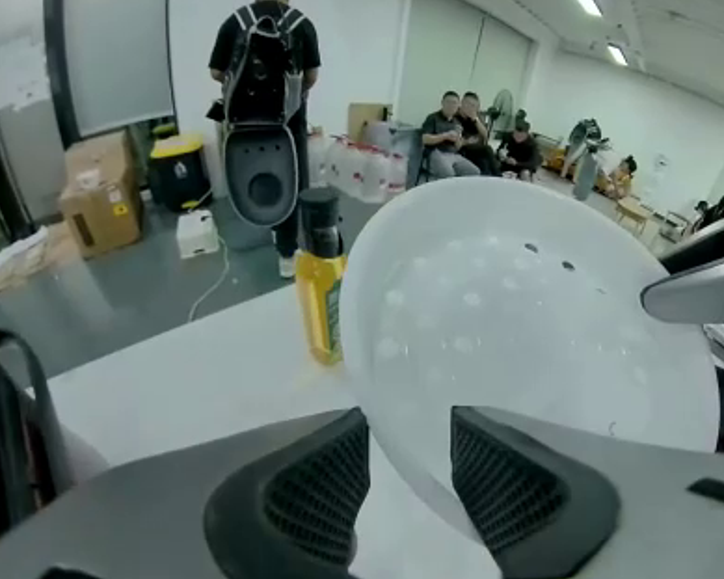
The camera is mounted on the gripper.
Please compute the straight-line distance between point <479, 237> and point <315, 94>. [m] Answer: 3.013 meters
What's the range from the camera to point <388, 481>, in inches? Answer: 9.5 inches
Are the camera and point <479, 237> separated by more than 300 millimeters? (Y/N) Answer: N
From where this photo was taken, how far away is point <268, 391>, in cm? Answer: 31.1 centimeters
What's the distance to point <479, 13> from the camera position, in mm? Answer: 2705 millimeters
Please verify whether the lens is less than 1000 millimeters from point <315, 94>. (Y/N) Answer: N
